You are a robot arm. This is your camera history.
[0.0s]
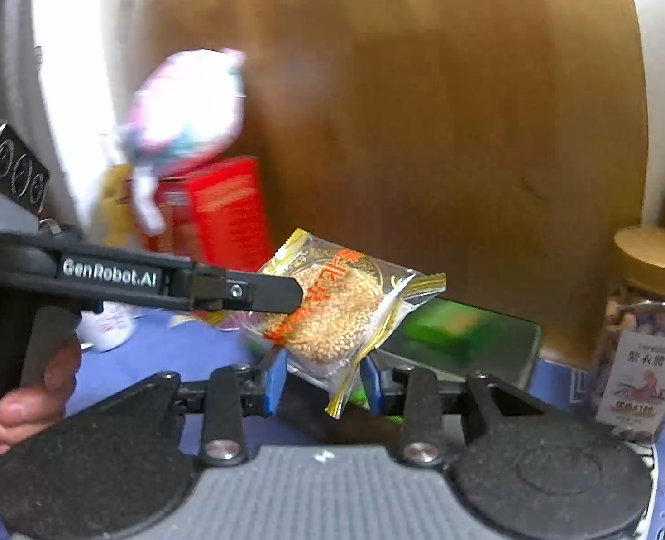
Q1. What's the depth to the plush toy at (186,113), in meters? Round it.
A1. Approximately 0.28 metres.

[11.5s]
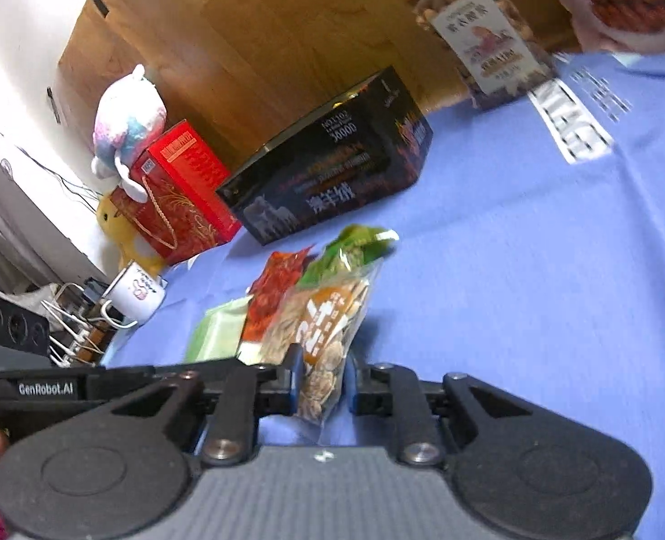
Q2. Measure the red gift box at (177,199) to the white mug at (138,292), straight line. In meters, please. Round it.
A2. Approximately 0.16 metres.

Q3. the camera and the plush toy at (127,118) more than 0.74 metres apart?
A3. No.

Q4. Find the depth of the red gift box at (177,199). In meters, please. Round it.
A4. Approximately 0.46 metres.

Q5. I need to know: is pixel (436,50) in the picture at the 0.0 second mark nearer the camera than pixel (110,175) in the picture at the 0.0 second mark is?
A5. Yes.

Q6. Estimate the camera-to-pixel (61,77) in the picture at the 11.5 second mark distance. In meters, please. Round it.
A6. Approximately 0.46 metres.

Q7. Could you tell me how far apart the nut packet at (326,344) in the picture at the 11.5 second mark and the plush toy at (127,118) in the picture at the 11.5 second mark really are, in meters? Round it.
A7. Approximately 0.46 metres.

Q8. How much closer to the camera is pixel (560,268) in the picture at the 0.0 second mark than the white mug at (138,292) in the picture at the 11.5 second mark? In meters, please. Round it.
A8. 0.23 metres.

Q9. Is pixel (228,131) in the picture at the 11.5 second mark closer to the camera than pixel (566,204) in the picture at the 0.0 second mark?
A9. No.

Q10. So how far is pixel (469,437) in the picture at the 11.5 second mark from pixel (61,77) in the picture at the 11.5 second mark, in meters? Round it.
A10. Approximately 0.87 metres.

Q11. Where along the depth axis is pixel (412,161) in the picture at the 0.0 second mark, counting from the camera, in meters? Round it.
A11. Approximately 0.28 metres.

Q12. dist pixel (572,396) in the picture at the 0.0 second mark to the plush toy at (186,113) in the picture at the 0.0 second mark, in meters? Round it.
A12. Approximately 0.45 metres.

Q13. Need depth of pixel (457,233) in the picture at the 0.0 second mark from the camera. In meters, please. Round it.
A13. Approximately 0.29 metres.

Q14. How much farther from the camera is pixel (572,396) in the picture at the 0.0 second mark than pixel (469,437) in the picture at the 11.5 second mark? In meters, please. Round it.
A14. 0.17 metres.

